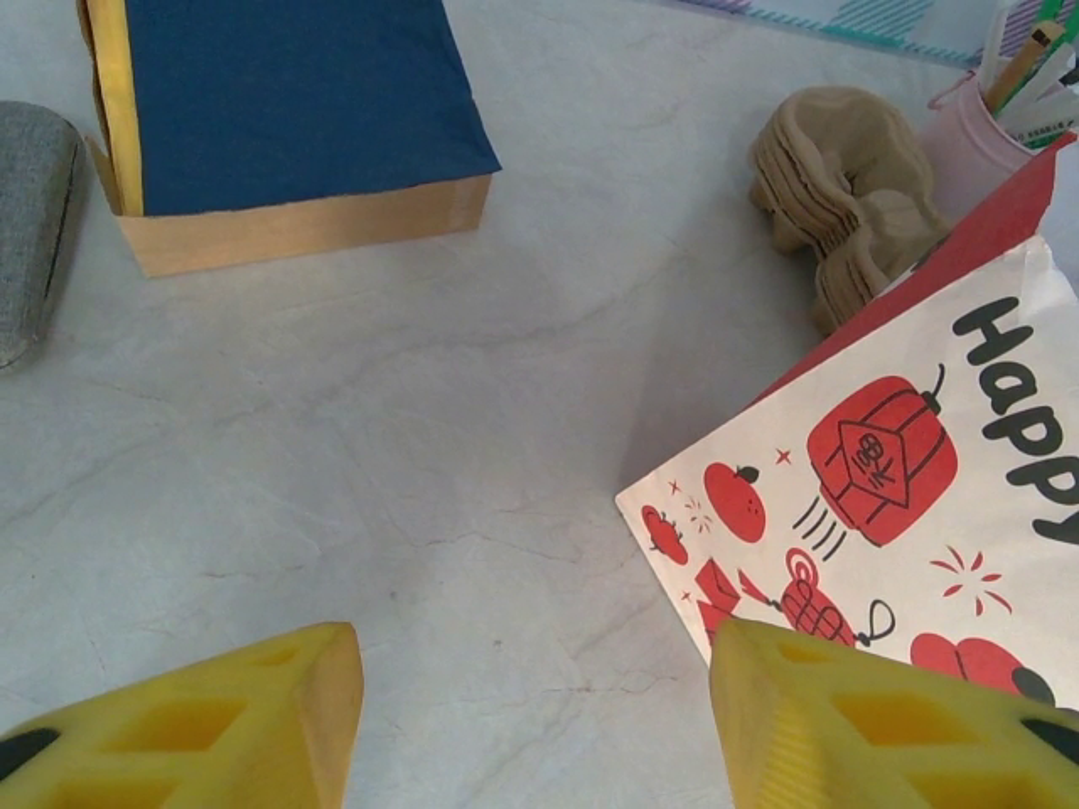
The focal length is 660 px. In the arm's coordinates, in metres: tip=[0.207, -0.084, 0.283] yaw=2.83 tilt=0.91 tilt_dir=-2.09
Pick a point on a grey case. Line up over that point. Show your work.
Grey case: at (39, 142)
Going straight down, the gripper lands at: (396, 693)
Error right in the picture ≈ -0.215 m
Error up in the picture ≈ 0.273 m
Picture right, in the arm's axes = (cos(yaw), sin(yaw)) = (cos(2.83), sin(2.83)) = (-0.952, 0.307)
Picture up, in the arm's axes = (-sin(yaw), cos(yaw)) = (-0.307, -0.952)
Move = error right × picture right + error up × picture up = -0.215 × (-0.952, 0.307) + 0.273 × (-0.307, -0.952) = (0.121, -0.326) m
New position = tip + move = (0.207, -0.084) + (0.121, -0.326) = (0.328, -0.410) m
Distance to move = √(0.121² + (-0.326)²) = 0.348 m
Lined up to begin with (within 0.02 m)? 0.348 ≥ 0.02, so no
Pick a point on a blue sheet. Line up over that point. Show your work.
Blue sheet: at (272, 101)
Going straight down, the gripper lands at: (396, 693)
Error right in the picture ≈ -0.104 m
Error up in the picture ≈ 0.332 m
Picture right, in the arm's axes = (cos(yaw), sin(yaw)) = (cos(2.83), sin(2.83)) = (-0.952, 0.307)
Picture up, in the arm's axes = (-sin(yaw), cos(yaw)) = (-0.307, -0.952)
Move = error right × picture right + error up × picture up = -0.104 × (-0.952, 0.307) + 0.332 × (-0.307, -0.952) = (-0.003, -0.348) m
New position = tip + move = (0.207, -0.084) + (-0.003, -0.348) = (0.204, -0.432) m
Distance to move = √((-0.003)² + (-0.348)²) = 0.348 m
Lined up to begin with (within 0.02 m)? 0.348 ≥ 0.02, so no
